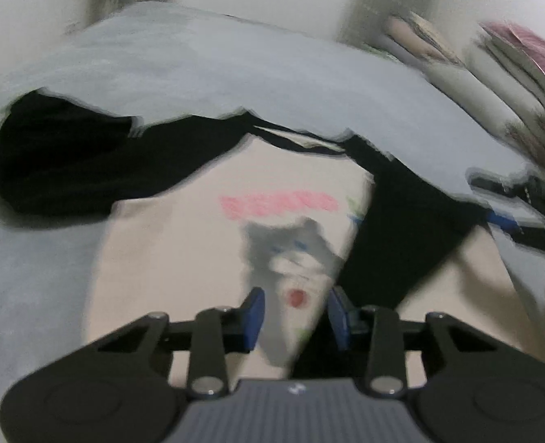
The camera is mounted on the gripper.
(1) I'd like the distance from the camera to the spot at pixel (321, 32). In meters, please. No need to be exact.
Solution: 2.20 m.
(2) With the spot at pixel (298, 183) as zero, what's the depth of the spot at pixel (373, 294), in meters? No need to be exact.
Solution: -0.08 m.
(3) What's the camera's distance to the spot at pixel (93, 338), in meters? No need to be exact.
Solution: 0.14 m.
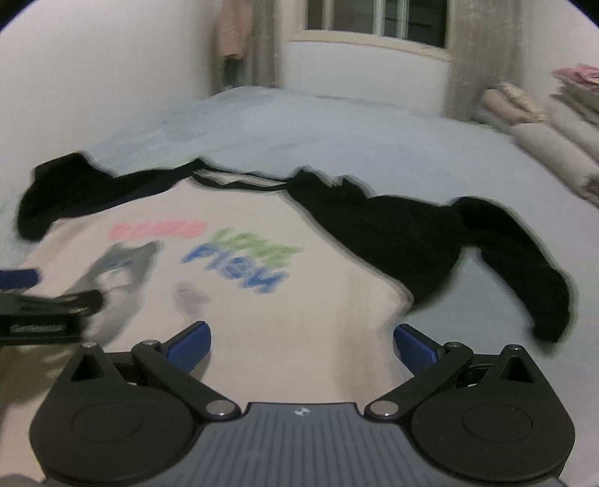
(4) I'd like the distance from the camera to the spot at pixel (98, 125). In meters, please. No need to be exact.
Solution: 1.05 m.
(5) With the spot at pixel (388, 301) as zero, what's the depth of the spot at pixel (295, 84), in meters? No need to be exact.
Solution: 1.92 m.
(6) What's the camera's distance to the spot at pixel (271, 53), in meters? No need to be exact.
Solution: 1.86 m.
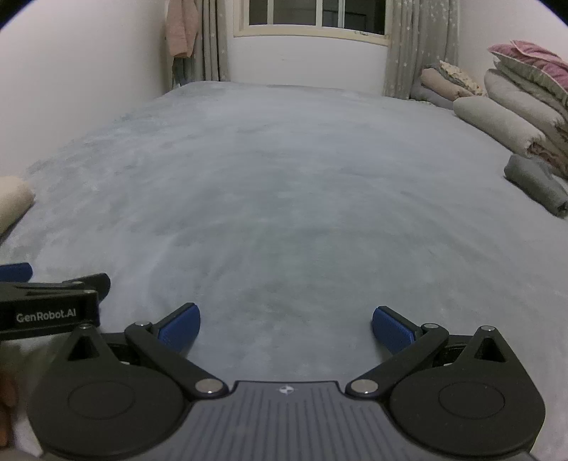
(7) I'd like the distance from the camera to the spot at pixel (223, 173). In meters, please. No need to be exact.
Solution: 0.29 m.
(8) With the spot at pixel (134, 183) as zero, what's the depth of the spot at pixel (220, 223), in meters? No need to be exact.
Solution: -0.06 m.
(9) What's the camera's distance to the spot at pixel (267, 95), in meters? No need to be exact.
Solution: 0.82 m.
